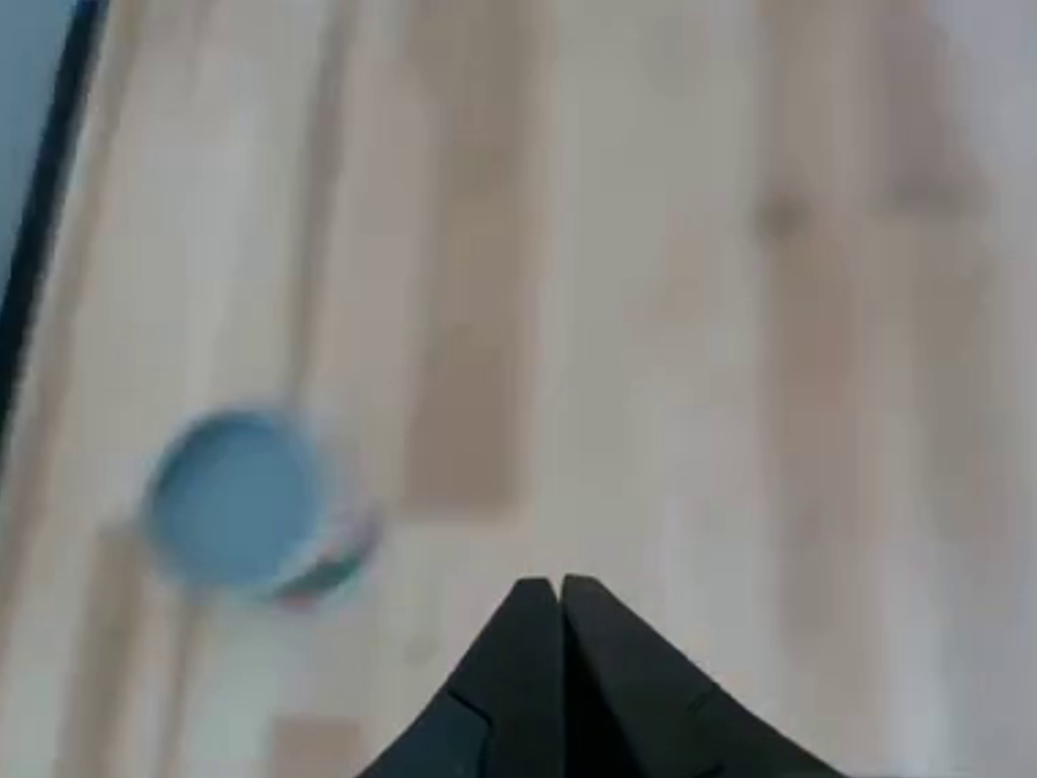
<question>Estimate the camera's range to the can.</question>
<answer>I'd say 28.7 cm.</answer>
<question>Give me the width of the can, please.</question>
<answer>I'd put it at 6.3 cm.</answer>
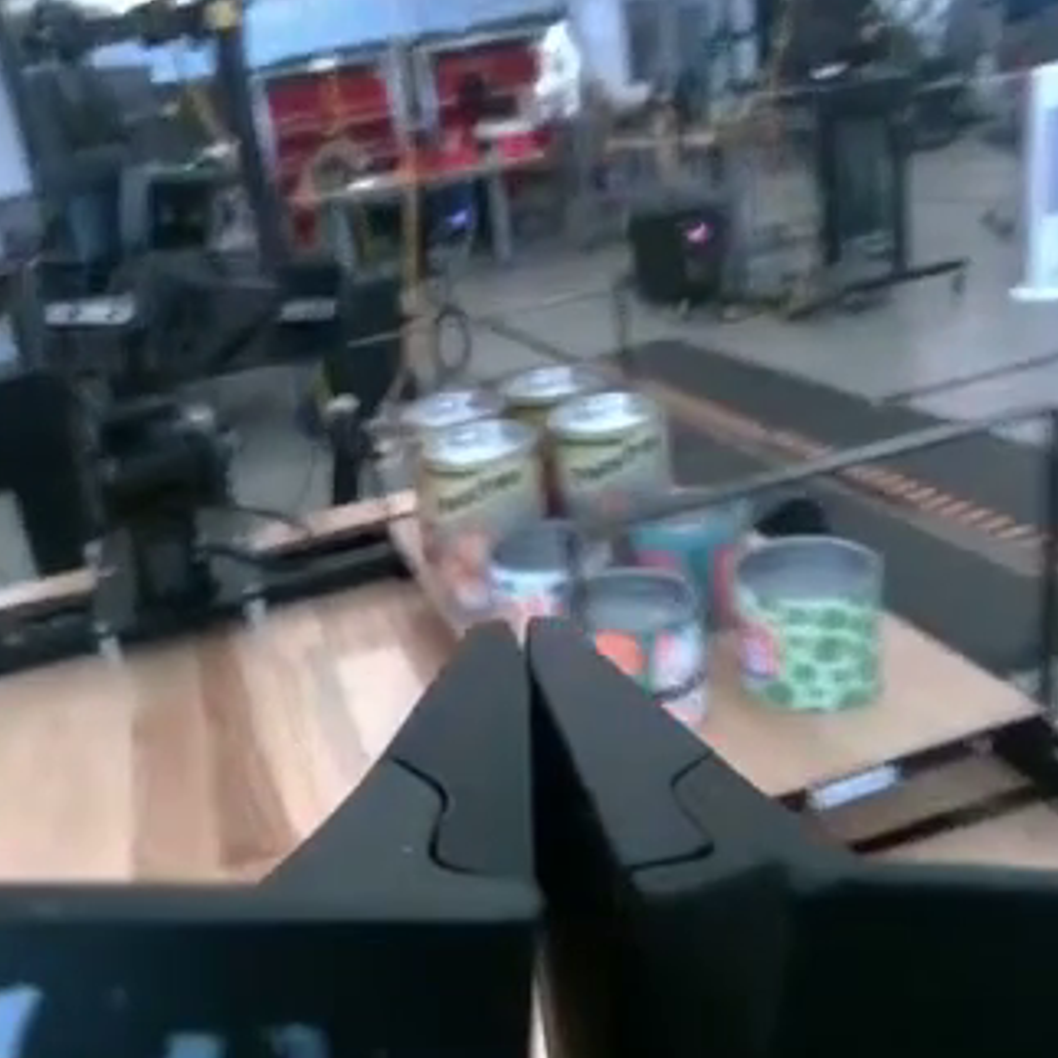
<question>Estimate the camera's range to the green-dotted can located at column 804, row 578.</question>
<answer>I'd say 47.8 cm.</answer>
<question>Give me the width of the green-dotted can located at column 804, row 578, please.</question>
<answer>I'd put it at 5.9 cm.</answer>
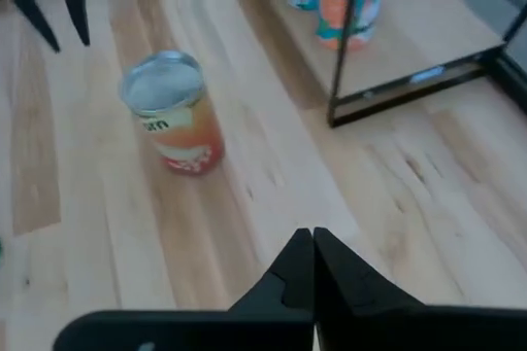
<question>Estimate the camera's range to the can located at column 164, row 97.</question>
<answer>I'd say 27.1 cm.</answer>
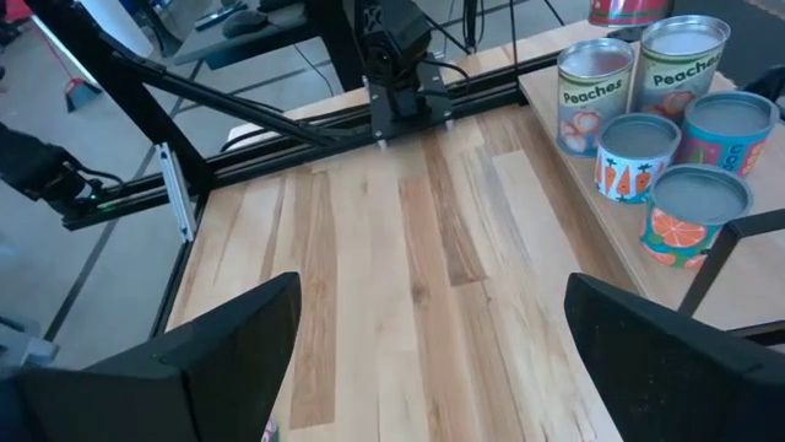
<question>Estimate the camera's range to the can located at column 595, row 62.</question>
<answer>I'd say 37.8 cm.</answer>
